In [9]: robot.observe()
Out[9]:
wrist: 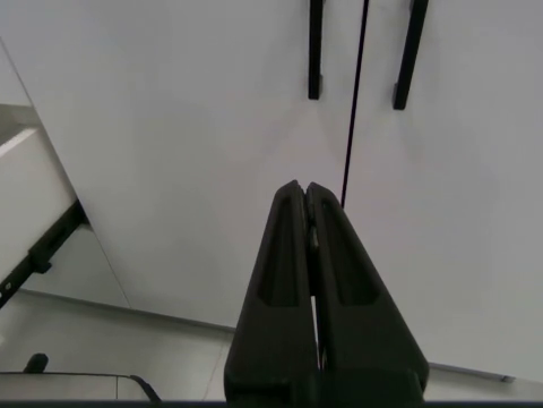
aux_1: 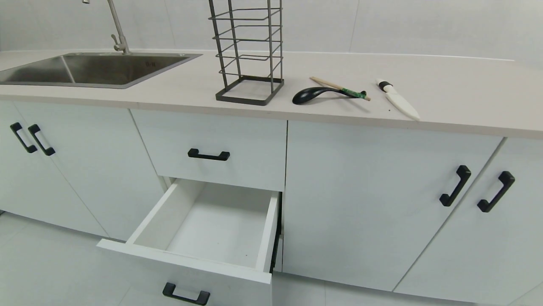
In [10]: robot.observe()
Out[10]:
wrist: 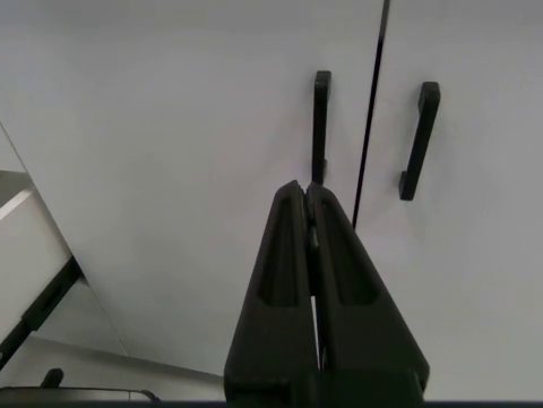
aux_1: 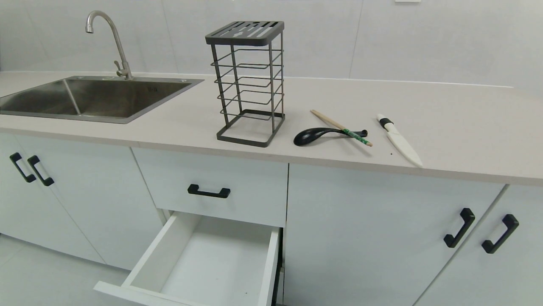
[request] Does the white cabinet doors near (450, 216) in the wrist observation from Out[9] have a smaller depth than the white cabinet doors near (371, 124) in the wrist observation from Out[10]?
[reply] no
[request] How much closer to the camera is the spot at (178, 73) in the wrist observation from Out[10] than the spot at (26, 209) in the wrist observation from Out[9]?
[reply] 16.8 cm
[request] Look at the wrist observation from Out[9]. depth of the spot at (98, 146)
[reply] 48.5 cm
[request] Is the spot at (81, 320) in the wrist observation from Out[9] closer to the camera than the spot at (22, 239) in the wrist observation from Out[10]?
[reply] no
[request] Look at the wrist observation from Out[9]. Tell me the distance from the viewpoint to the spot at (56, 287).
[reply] 73.5 cm
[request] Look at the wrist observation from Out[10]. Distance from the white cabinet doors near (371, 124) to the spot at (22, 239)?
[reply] 45.3 cm
